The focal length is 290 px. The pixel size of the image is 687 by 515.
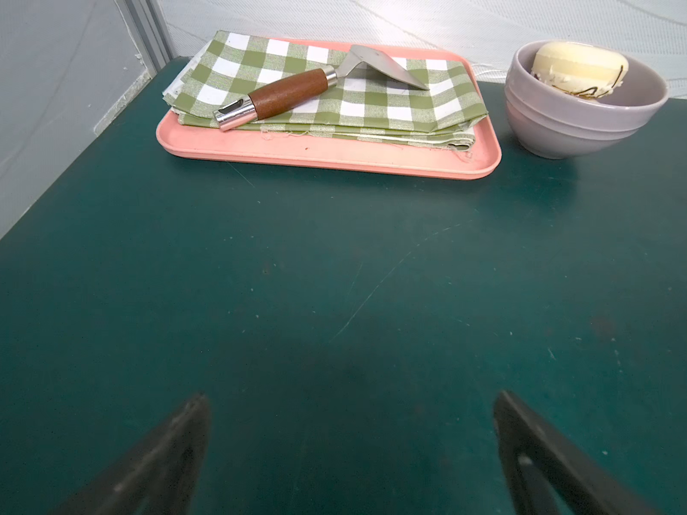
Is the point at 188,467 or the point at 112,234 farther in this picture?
the point at 112,234

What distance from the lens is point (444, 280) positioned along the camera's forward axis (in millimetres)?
194

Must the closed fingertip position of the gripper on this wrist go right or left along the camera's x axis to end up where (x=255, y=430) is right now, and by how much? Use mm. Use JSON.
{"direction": "left", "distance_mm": 47}

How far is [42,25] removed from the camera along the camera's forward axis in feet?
0.93

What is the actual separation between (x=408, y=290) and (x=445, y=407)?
6.7 cm

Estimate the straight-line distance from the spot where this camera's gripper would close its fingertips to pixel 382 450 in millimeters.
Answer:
62

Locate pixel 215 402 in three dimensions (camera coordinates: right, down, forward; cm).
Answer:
(-6.6, 7.1, 15.4)

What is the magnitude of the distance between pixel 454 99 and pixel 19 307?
370 mm

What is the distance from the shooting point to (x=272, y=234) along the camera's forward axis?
217 mm

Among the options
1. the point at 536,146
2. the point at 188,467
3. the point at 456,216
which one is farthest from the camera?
the point at 536,146

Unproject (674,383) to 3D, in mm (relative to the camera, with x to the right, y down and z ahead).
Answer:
(188, 66, 158)

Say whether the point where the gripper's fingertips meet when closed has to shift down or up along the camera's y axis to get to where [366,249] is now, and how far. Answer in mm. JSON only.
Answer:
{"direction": "up", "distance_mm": 55}

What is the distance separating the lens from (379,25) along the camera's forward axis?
0.33m

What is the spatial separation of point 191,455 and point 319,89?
0.934 feet

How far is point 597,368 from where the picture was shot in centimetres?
16.2

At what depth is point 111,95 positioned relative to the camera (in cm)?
35.2

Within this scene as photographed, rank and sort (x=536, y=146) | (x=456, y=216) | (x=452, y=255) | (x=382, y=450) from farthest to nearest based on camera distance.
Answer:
(x=536, y=146)
(x=456, y=216)
(x=452, y=255)
(x=382, y=450)

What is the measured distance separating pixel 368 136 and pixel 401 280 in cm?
13.8

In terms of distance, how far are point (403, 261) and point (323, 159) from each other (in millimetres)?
105

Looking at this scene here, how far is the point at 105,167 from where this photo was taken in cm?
26.4

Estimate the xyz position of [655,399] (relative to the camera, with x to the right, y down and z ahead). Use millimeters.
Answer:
(171, 73, 153)

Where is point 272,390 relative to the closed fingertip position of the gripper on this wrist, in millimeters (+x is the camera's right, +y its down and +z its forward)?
(-41, 18, 61)

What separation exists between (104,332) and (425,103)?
310 millimetres

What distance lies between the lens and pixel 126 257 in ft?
0.68

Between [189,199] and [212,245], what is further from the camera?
[189,199]

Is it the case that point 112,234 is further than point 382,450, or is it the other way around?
point 112,234

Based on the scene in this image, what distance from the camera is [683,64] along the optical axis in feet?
1.06
